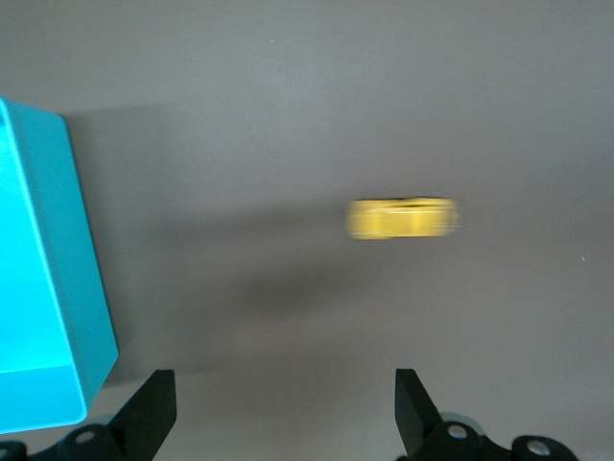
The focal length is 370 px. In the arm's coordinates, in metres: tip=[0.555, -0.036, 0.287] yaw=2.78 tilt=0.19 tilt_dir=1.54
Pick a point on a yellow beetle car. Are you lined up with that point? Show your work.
Yellow beetle car: at (418, 216)
Spot straight below the gripper: (285, 222)
Error right in the picture ≈ 0.160 m
Error up in the picture ≈ 0.003 m
Picture right, in the arm's axes = (cos(yaw), sin(yaw)) = (cos(2.78), sin(2.78)) = (-0.935, 0.354)
Picture up, in the arm's axes = (-sin(yaw), cos(yaw)) = (-0.354, -0.935)
Move = error right × picture right + error up × picture up = 0.160 × (-0.935, 0.354) + 0.003 × (-0.354, -0.935) = (-0.151, 0.054) m
Goal = tip + move = (0.555, -0.036) + (-0.151, 0.054) = (0.404, 0.018) m
Distance to move = √((-0.151)² + 0.054²) = 0.160 m
Lined up (within 0.02 m)? 0.160 ≥ 0.02, so no
